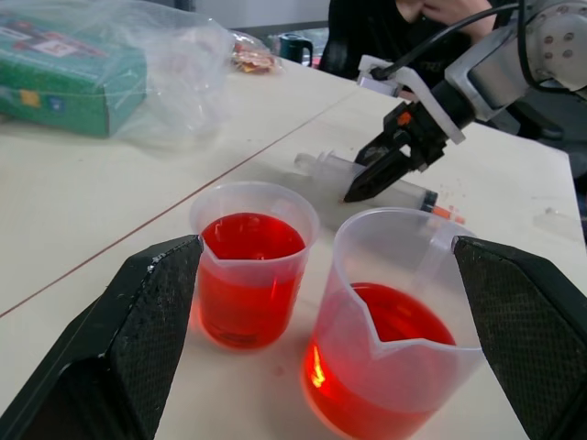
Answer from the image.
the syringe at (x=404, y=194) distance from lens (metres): 0.365
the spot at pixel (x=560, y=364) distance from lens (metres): 0.061
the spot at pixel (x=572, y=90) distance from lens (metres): 0.272
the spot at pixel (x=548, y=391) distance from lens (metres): 0.064
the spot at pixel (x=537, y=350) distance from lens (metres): 0.066
